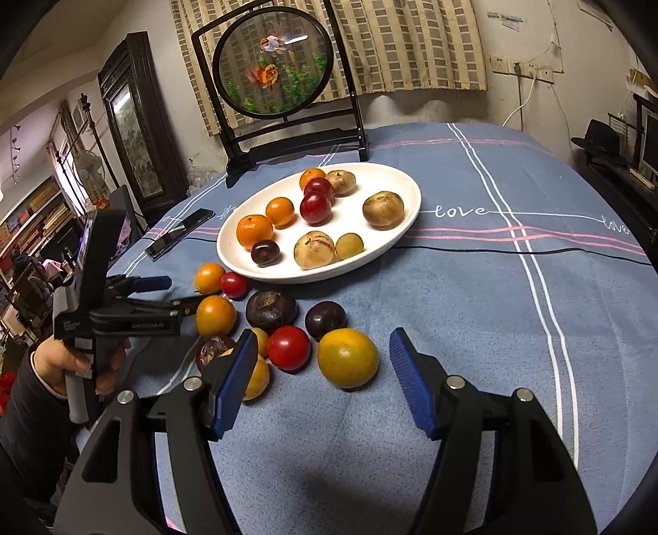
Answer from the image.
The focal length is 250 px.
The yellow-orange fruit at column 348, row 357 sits 6 inches from the camera.
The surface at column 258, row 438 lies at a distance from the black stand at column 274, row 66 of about 25 inches.
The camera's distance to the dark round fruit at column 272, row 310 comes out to 8 inches.
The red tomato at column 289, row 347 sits 7 inches from the camera.
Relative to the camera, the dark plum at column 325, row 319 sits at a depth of 7 inches.
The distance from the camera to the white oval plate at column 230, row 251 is 11 inches.
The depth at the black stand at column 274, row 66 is 17 inches.
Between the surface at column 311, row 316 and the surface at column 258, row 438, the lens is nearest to the surface at column 258, row 438.
